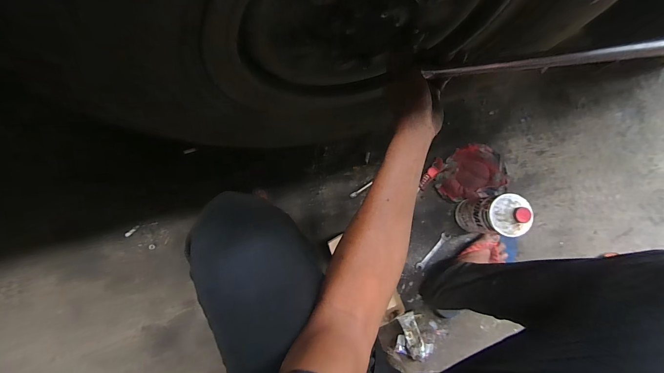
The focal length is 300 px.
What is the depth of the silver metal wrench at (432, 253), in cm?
77.0
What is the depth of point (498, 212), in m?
0.625
